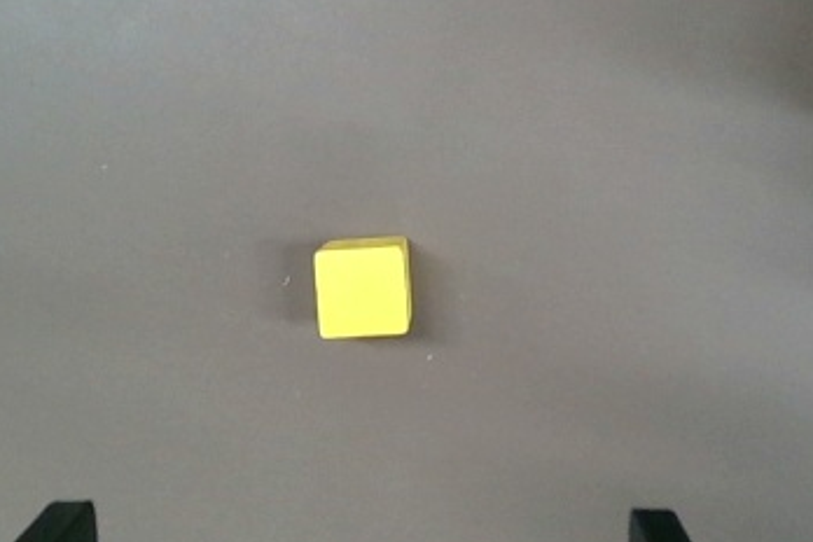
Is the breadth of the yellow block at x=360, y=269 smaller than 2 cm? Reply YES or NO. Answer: NO
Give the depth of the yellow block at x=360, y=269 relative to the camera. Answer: 506 mm
